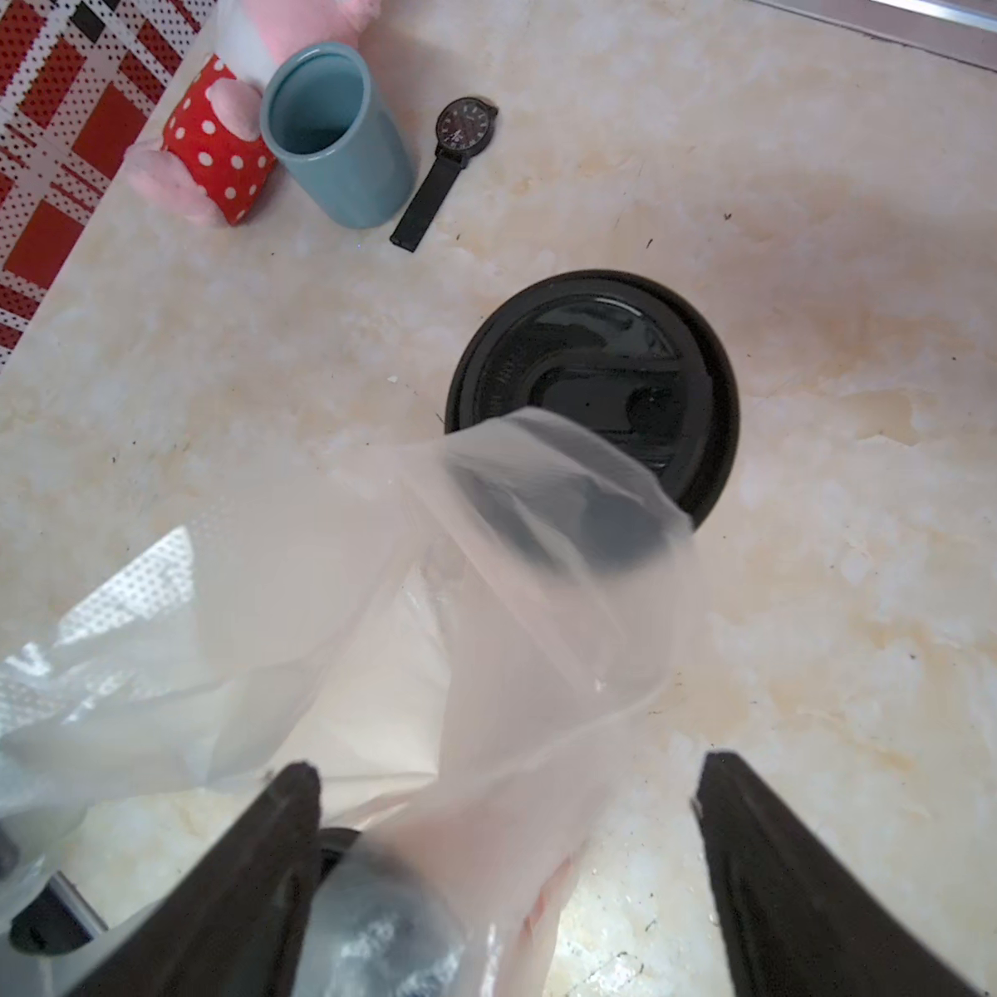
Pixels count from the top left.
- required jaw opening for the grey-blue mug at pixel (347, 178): 71 mm
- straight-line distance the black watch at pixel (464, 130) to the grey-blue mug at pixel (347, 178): 94 mm
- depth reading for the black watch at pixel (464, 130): 390 mm
